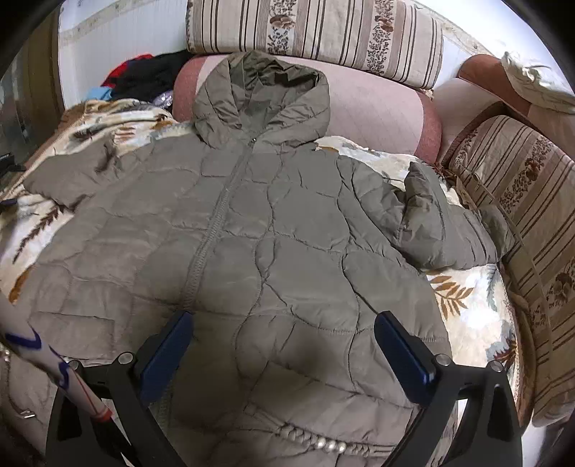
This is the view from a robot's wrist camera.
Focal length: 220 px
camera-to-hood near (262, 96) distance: 41.3 cm
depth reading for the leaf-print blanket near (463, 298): 25.2 cm
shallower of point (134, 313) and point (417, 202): point (134, 313)
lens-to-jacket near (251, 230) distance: 24.8 cm
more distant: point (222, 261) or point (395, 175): point (395, 175)
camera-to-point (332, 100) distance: 45.8 cm
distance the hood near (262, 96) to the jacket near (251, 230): 35.8 cm
